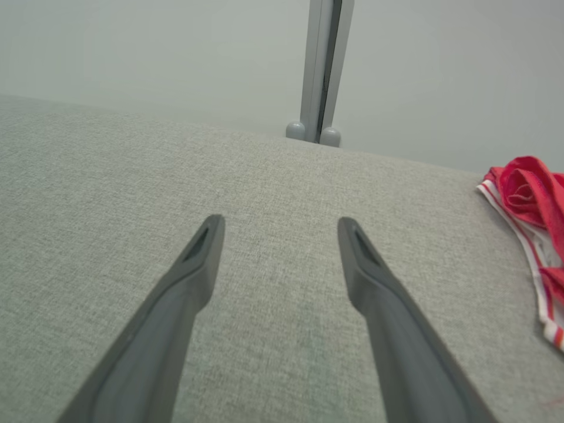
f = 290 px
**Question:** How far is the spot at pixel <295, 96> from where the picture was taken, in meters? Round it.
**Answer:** approximately 0.53 meters

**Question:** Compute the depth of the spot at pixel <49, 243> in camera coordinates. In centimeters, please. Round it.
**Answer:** approximately 16 centimeters

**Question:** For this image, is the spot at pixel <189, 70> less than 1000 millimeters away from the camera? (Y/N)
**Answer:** Y

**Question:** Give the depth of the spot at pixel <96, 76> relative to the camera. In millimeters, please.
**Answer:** approximately 627 millimeters

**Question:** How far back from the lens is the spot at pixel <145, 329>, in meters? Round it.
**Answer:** approximately 0.06 meters

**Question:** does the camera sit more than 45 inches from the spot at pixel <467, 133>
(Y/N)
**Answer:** N

